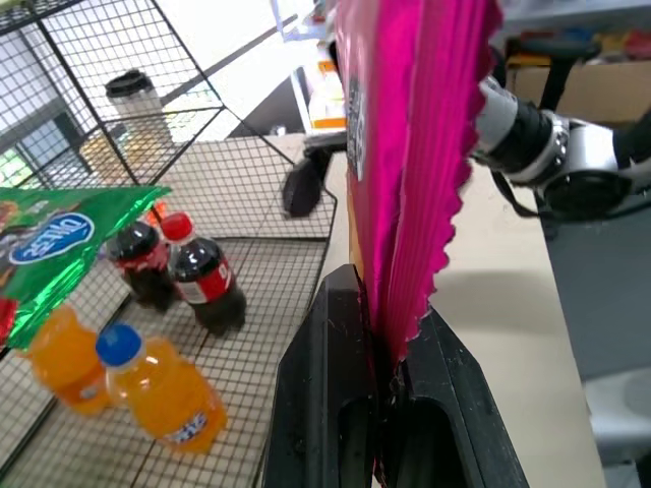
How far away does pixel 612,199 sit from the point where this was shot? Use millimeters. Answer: 330 mm
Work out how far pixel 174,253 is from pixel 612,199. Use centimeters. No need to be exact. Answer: 39 cm
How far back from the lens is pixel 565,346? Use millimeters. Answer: 371 mm
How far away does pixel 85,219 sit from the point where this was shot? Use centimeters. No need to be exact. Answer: 28 cm
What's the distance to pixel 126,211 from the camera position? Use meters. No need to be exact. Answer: 0.28 m
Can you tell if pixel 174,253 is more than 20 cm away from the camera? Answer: Yes
